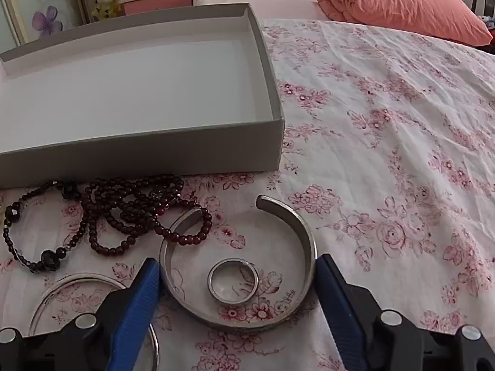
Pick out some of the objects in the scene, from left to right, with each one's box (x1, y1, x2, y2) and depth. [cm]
- black bead bracelet: [3, 181, 89, 273], 11.8 cm
- dark red bead bracelet: [81, 175, 212, 256], 13.9 cm

